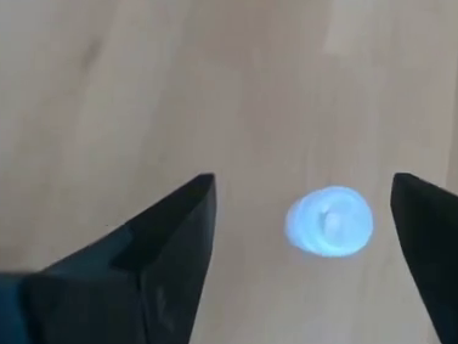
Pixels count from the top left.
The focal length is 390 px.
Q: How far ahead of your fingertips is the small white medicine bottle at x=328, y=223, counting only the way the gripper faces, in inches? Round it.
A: approx. 2 in
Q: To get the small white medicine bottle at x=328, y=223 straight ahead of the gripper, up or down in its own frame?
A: down
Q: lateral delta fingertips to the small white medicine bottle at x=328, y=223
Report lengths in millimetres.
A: right: 19 mm
